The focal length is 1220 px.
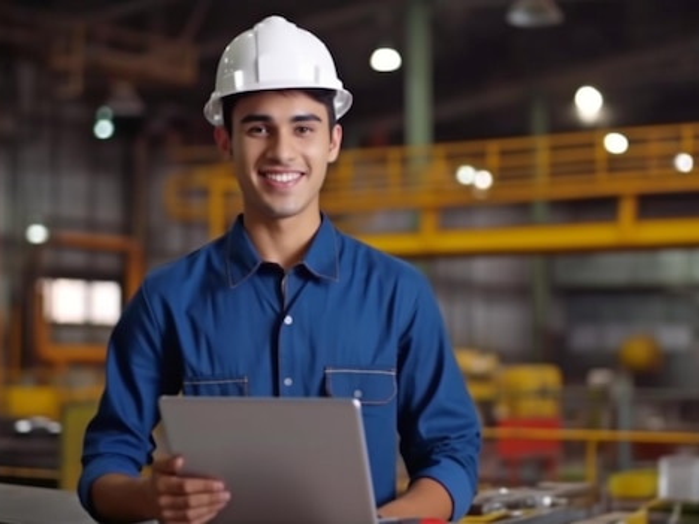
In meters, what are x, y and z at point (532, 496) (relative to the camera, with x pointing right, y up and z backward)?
(0.57, -0.73, -3.79)

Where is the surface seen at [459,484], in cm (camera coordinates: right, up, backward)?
(21, -42, -232)

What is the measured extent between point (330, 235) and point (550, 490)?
6.45 feet

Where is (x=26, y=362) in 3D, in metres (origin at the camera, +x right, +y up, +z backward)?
(-6.38, -1.98, -24.33)

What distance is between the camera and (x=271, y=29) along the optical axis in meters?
2.42

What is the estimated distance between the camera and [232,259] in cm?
243

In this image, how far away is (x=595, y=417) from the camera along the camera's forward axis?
52.4 feet

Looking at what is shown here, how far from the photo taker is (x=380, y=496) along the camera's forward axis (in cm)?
240

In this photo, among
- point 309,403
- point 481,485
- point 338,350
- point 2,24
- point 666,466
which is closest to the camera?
point 309,403

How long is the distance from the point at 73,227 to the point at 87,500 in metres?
25.1

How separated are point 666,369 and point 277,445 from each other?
25433mm

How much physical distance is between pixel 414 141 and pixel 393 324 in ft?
52.8

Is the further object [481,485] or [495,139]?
[495,139]

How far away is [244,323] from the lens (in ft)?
7.82

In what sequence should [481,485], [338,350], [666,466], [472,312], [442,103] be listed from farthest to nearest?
[472,312], [442,103], [481,485], [666,466], [338,350]

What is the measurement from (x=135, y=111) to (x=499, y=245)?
8.64 m

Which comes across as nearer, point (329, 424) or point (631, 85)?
point (329, 424)

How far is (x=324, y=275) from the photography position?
2.39 meters

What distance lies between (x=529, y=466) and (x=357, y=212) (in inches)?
215

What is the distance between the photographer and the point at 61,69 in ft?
68.6

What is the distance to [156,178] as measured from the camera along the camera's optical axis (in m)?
27.7

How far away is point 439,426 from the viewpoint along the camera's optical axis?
2383mm

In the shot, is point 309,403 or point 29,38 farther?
point 29,38
